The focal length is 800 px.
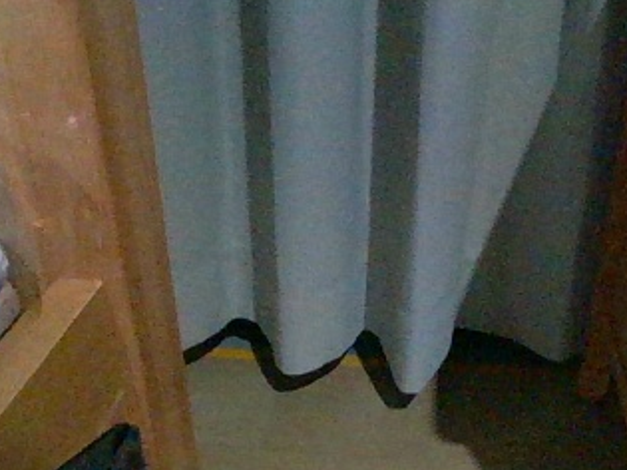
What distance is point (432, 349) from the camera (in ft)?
2.832

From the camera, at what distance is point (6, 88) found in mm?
326

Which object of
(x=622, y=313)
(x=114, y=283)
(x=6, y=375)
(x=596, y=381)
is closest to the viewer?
(x=6, y=375)

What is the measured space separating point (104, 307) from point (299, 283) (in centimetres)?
47.8

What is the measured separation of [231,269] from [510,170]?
1.056ft

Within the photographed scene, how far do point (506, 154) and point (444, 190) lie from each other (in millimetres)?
90

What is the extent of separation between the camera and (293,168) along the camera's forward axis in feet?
2.540

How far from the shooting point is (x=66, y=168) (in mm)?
341

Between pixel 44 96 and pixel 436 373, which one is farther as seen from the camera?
pixel 436 373

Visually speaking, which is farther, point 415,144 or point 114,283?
point 415,144

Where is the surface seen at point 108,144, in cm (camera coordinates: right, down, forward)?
(-8.6, -3.8, 34.7)

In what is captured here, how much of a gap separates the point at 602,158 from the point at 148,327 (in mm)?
538

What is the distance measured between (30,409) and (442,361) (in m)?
0.644

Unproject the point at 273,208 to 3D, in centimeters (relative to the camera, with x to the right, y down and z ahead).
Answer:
(-3.9, -2.6, 81.6)

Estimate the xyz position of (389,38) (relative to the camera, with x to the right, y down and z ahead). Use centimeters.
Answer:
(7.1, -18.0, 74.2)

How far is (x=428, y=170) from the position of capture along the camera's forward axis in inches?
29.63

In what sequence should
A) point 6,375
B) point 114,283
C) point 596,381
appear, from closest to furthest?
1. point 6,375
2. point 114,283
3. point 596,381

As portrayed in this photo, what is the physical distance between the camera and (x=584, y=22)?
71.7 cm

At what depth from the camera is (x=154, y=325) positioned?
16.28 inches

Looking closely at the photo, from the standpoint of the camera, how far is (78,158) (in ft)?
1.111

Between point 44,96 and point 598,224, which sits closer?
point 44,96

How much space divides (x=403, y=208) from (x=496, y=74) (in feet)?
0.514

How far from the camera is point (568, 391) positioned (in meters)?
0.890
